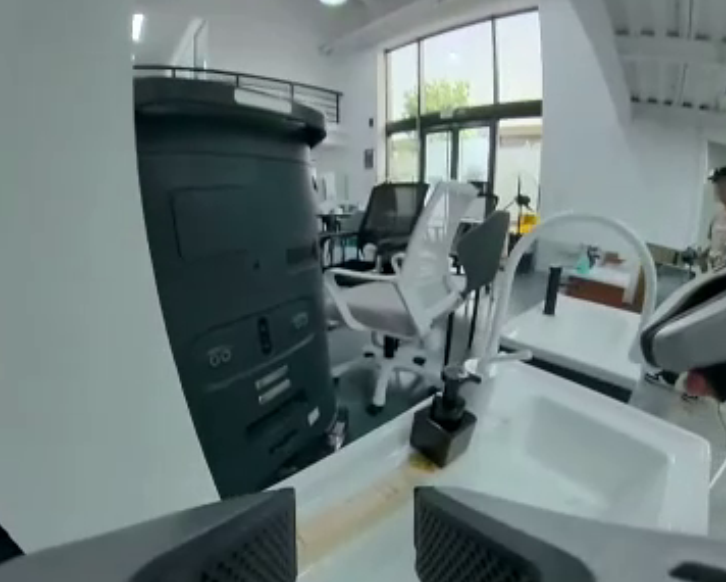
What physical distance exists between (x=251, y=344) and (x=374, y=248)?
57.56 inches

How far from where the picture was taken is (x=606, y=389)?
64.1cm

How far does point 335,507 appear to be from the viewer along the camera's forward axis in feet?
1.013

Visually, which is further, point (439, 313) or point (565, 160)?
point (565, 160)

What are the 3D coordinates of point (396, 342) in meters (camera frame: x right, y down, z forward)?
(0.158, 0.234, 1.407)

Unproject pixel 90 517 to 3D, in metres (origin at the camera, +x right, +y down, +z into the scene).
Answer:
(-0.252, 0.197, 0.174)

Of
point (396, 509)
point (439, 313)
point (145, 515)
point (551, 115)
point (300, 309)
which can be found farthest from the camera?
point (551, 115)

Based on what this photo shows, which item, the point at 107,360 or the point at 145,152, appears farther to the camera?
the point at 145,152

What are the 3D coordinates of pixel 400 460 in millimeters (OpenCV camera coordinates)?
(56, 237, 391)

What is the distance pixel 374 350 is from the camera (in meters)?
1.571

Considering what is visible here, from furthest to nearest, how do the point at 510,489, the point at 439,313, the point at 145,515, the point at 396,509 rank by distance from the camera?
the point at 439,313, the point at 510,489, the point at 396,509, the point at 145,515

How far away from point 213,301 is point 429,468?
463 mm

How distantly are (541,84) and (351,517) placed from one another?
5.709 meters

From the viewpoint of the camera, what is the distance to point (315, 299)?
0.787 metres

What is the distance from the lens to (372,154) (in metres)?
6.398

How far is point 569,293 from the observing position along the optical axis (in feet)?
6.689

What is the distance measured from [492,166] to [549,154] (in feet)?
3.486

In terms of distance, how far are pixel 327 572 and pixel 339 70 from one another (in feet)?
26.616

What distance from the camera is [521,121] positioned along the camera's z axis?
4.575 meters

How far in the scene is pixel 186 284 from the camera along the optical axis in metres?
0.485

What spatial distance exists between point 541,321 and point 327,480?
3.001ft

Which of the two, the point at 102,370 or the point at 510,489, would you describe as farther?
the point at 510,489

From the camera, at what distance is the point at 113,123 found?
0.554ft
